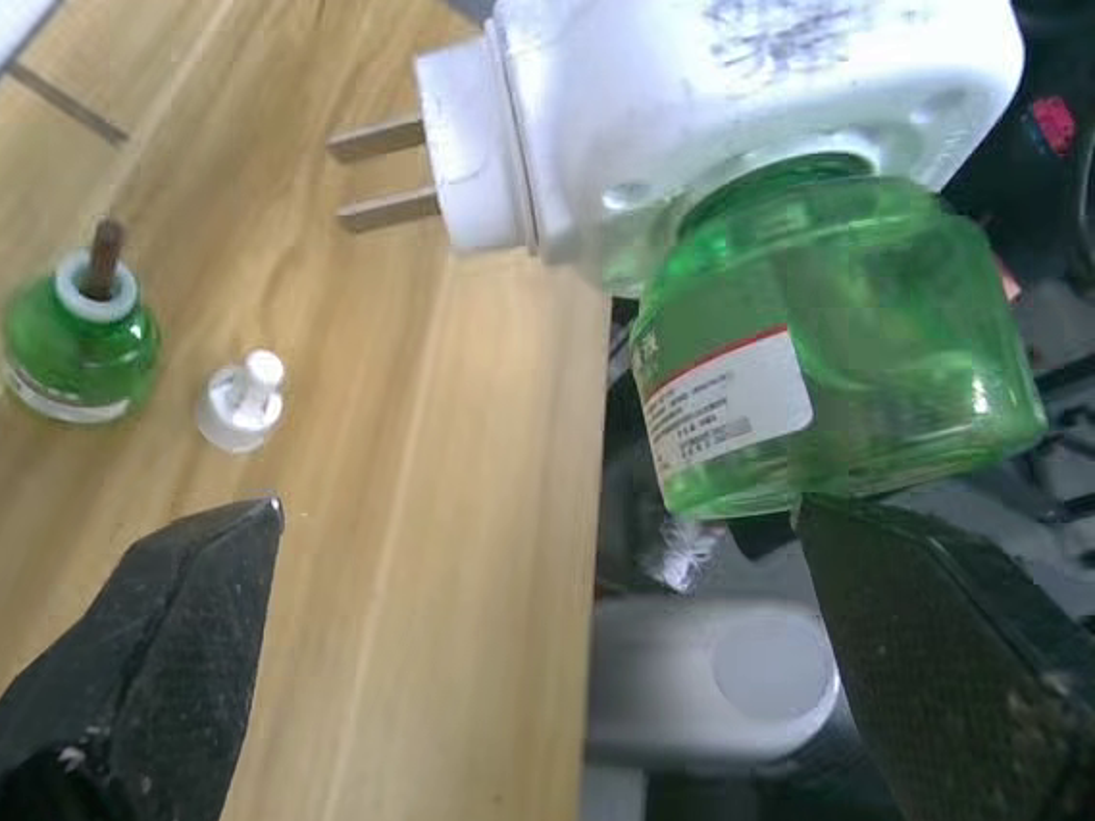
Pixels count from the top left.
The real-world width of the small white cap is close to 2.8 centimetres.
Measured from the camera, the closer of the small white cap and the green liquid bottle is the green liquid bottle.
